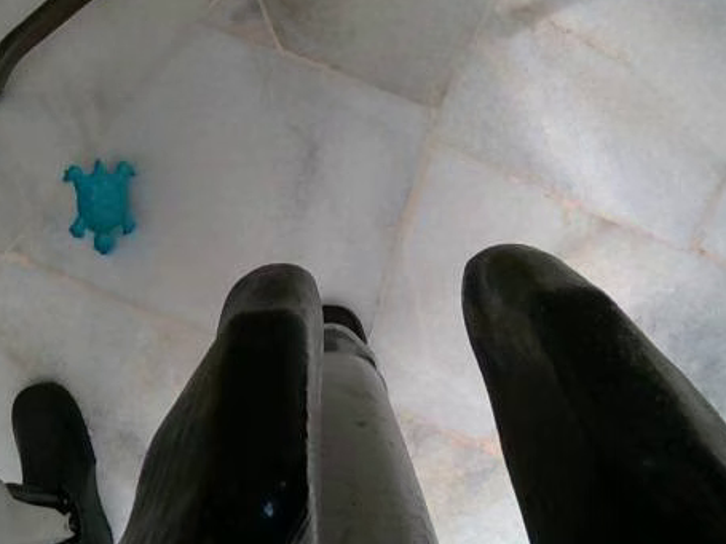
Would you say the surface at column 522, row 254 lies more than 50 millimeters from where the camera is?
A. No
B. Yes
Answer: B.
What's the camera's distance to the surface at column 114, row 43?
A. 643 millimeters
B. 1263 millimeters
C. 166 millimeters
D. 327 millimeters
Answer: A.
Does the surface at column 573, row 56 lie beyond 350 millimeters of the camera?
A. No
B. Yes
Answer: B.
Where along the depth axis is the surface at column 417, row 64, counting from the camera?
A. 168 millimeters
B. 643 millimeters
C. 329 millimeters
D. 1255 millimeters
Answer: B.
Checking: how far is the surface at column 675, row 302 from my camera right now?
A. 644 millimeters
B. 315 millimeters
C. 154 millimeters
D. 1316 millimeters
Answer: A.
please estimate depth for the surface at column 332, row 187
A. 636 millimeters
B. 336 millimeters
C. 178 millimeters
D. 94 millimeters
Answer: A.
